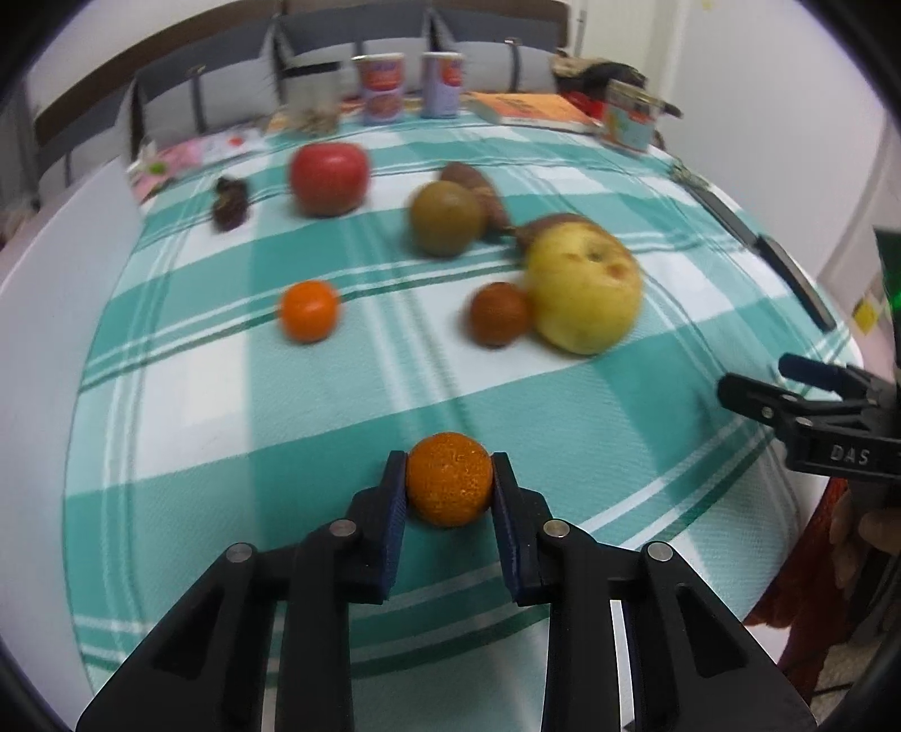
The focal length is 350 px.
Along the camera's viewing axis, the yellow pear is 0.141 m out.
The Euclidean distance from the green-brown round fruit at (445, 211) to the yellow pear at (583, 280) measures 0.091 m.
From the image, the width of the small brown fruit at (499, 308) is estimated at 0.029 m.
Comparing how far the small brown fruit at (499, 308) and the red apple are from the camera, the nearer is the small brown fruit.
